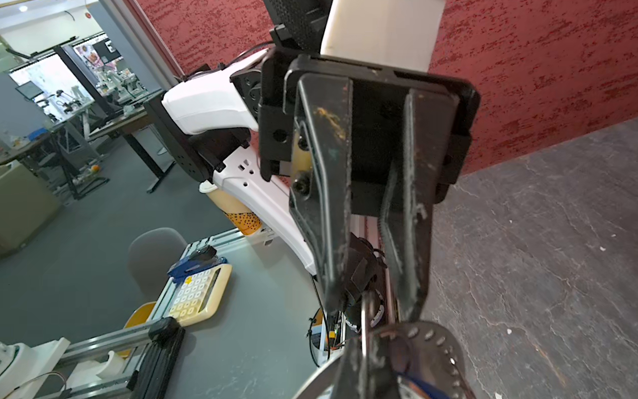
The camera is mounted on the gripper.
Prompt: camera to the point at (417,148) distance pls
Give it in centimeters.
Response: Approx. 11.8 cm.

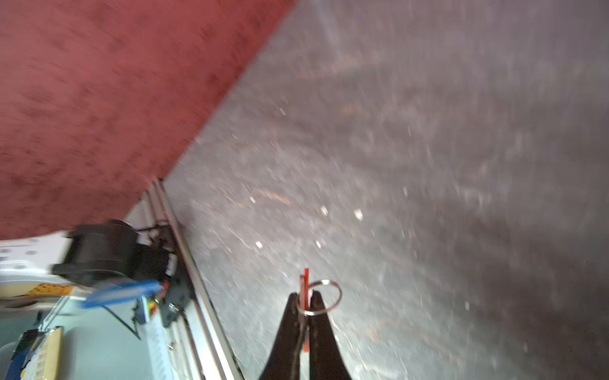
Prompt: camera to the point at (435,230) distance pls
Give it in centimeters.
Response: Approx. 21.8 cm.

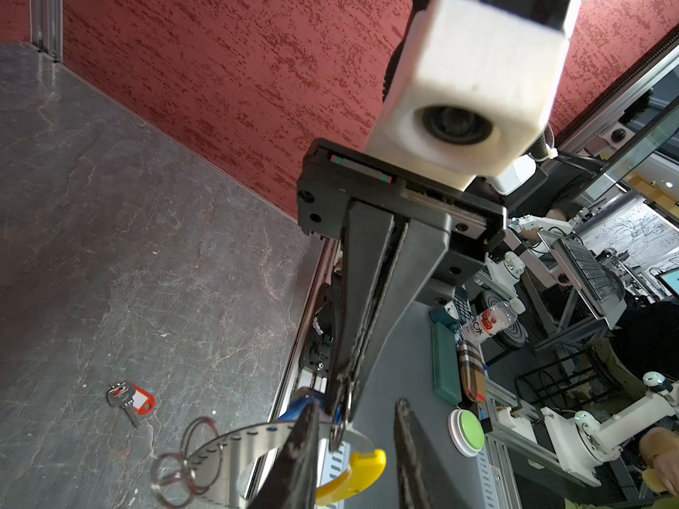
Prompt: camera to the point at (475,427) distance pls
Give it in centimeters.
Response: Approx. 62.5 cm.

